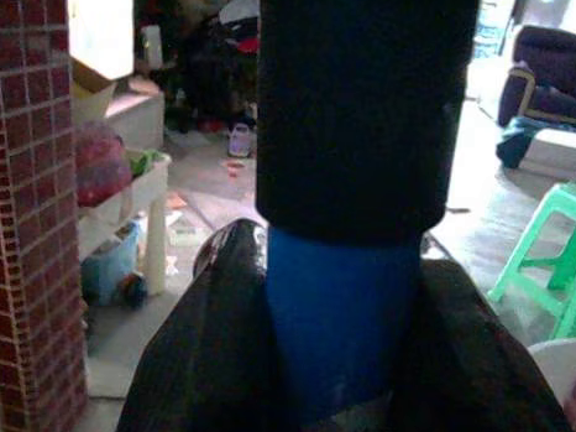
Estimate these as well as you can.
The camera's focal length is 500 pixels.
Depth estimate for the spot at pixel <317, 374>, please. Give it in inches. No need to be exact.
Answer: 3
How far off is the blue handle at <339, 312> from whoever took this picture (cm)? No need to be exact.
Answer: 6
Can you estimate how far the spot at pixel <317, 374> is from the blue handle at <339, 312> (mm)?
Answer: 10
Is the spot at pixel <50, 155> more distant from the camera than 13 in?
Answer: yes
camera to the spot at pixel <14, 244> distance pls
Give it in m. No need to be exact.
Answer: 0.63
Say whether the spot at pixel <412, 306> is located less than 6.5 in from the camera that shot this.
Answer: yes
